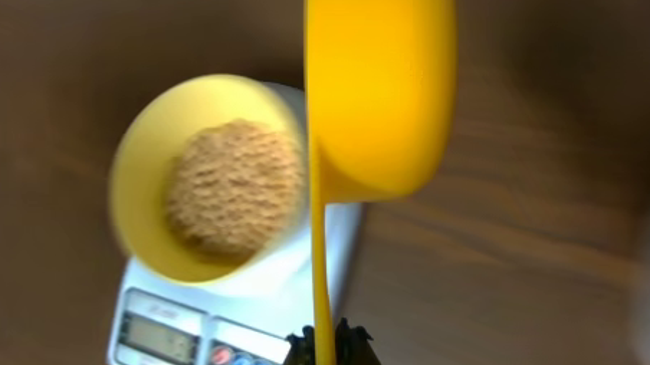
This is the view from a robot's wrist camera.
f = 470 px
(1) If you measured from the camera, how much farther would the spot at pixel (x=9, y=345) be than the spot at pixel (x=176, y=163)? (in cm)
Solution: 6.6cm.
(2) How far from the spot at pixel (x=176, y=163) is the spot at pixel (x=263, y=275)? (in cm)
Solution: 9.4cm.
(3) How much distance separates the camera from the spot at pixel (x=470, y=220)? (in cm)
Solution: 29.3cm.
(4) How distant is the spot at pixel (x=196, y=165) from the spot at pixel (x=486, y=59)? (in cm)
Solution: 20.3cm.
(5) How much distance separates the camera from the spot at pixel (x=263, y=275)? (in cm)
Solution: 28.5cm.
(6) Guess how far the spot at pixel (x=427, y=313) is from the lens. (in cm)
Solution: 28.7cm.
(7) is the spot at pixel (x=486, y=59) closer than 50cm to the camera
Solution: Yep.
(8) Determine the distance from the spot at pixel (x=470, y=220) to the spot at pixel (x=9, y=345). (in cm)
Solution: 37.7cm.
